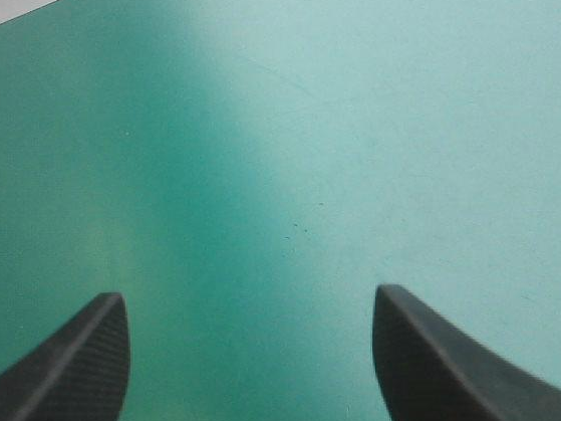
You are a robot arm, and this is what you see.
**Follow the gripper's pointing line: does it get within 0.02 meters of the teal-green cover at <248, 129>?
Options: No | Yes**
No

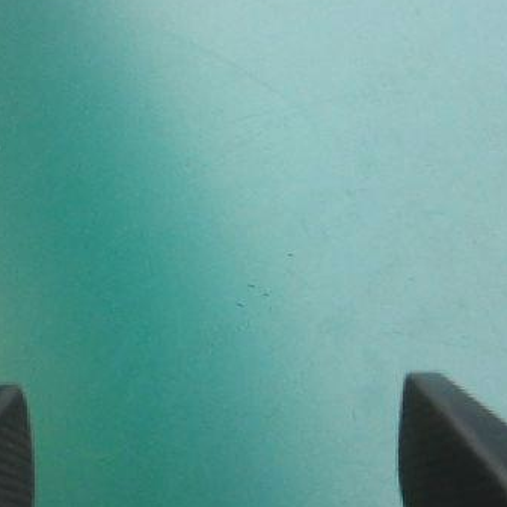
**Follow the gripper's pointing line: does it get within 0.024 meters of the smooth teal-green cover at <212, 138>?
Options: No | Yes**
No

